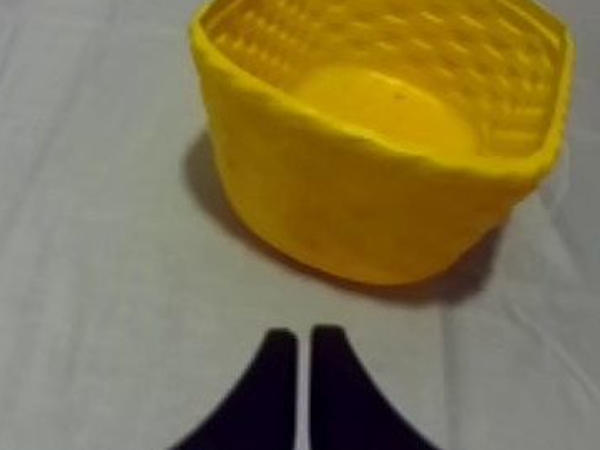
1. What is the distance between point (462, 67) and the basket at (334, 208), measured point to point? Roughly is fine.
202 millimeters.
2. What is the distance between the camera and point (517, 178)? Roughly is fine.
257 millimeters.
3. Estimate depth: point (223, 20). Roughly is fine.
315 millimeters.
